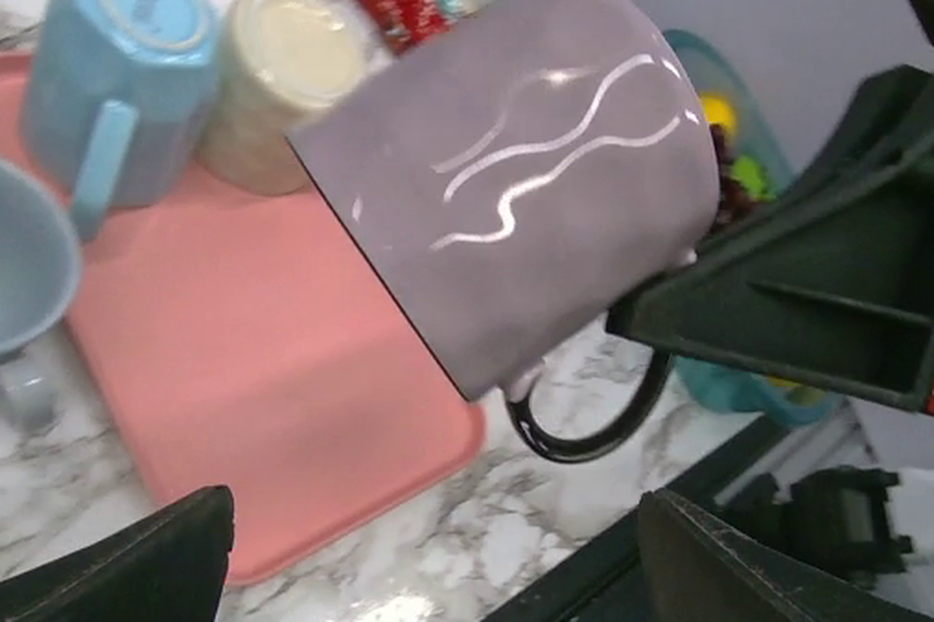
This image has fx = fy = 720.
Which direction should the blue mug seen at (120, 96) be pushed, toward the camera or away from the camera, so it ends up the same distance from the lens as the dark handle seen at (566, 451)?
Toward the camera
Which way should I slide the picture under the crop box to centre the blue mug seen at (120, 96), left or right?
Right
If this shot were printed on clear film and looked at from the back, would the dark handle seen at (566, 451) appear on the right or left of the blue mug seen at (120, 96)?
Left
